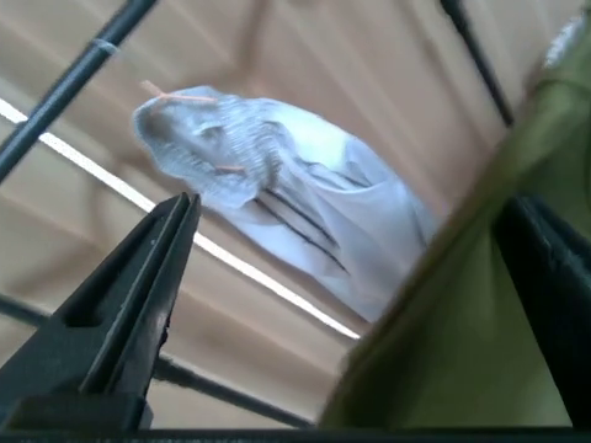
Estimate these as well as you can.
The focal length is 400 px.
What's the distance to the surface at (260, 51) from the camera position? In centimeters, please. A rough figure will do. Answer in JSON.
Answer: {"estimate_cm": 68}
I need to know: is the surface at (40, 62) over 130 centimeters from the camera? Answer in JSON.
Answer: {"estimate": false}
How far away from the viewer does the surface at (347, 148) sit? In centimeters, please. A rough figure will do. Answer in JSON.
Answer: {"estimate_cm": 36}
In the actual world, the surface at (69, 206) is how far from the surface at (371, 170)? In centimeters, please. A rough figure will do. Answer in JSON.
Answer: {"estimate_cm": 48}
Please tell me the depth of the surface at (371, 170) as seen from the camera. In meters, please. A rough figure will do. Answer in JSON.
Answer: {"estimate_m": 0.38}
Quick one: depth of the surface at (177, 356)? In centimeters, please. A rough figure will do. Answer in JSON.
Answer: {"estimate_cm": 78}
